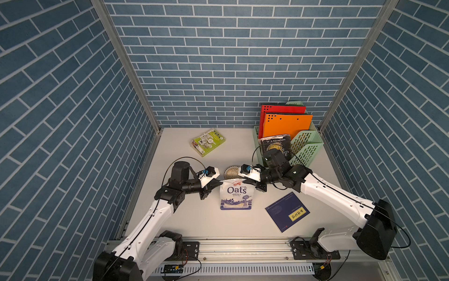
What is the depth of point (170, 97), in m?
1.068
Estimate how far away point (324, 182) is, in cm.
52.1
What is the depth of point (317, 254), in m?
0.660
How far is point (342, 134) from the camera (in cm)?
105.0
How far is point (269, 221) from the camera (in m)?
0.838
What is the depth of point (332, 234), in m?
0.592
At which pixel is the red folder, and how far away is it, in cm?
(265, 109), 93.5 cm
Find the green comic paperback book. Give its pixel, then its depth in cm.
(203, 143), 110.7 cm
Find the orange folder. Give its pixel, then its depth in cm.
(274, 124), 90.4 cm
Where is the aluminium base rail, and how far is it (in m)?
(214, 251), 0.764 m
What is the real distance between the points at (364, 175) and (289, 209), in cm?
41.7
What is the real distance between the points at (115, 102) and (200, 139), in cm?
49.0
